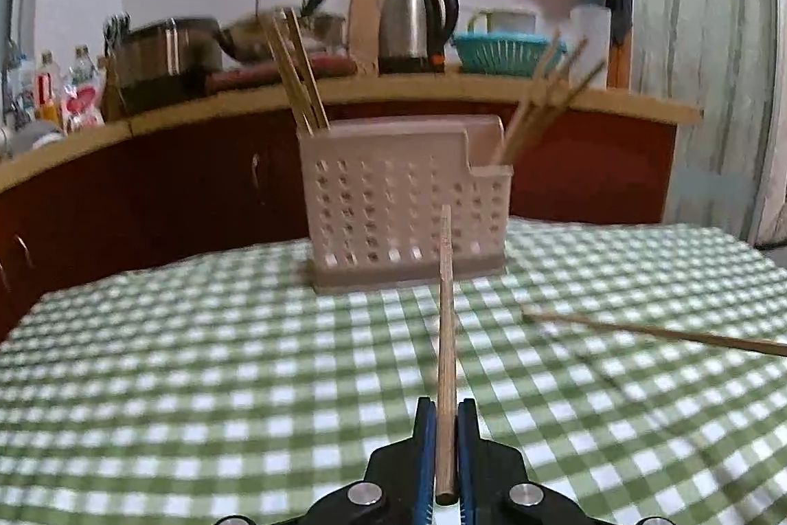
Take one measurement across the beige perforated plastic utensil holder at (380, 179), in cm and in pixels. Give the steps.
Physical span ~ 17.7 cm
Edges: (307, 209), (509, 190)
Span in the image = sqrt((509 - 307)**2 + (209 - 190)**2) = 203 px
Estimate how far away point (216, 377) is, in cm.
26.9
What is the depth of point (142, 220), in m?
0.751
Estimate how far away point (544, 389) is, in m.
0.268
